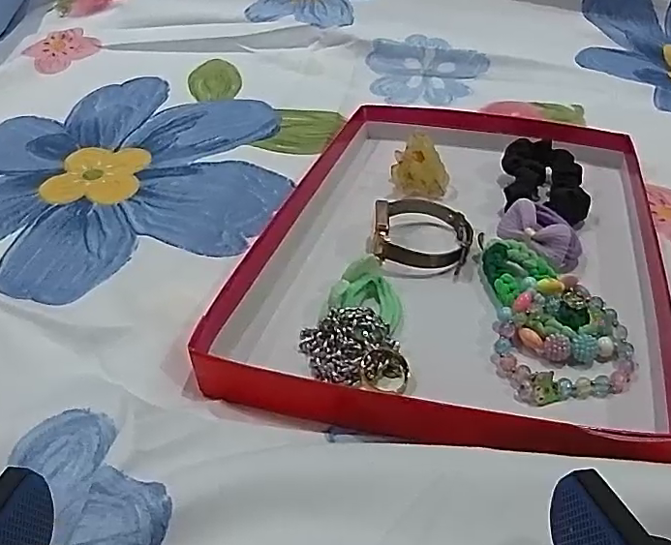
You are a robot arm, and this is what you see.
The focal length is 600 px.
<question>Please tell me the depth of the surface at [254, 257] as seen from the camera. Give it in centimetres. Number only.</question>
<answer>30.9</answer>
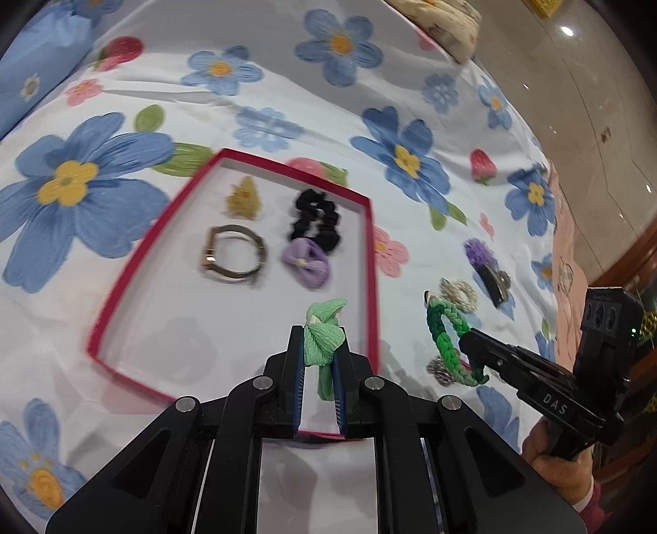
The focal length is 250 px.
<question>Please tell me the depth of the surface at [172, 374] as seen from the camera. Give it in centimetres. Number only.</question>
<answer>15.1</answer>
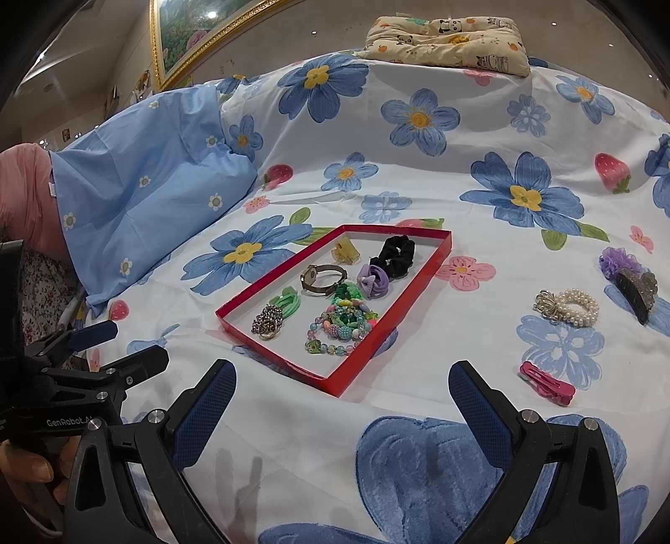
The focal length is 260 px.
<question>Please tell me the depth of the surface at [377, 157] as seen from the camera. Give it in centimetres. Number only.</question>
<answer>57.2</answer>
